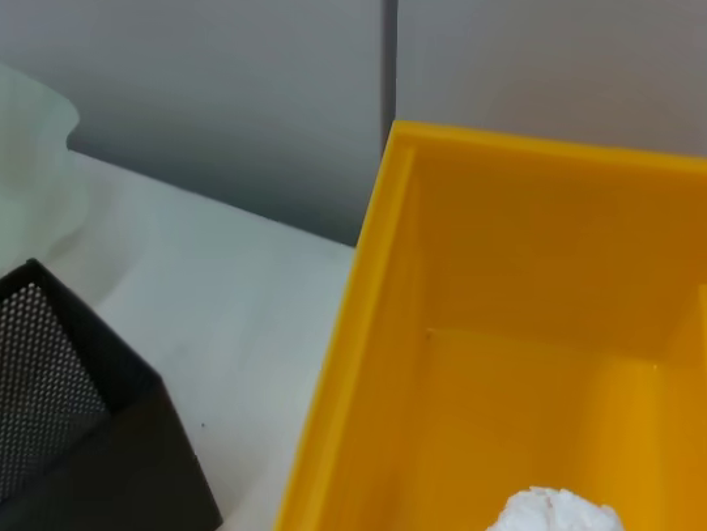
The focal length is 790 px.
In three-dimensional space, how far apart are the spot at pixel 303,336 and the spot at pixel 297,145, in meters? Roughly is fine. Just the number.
0.11
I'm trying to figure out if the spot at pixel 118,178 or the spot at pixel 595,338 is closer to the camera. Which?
spot at pixel 595,338
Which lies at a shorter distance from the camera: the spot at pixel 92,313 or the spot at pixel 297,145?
spot at pixel 92,313
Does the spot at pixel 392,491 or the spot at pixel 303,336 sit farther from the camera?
spot at pixel 303,336
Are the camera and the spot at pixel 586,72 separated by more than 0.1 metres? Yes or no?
yes
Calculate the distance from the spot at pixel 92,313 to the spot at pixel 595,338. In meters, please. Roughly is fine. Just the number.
0.22
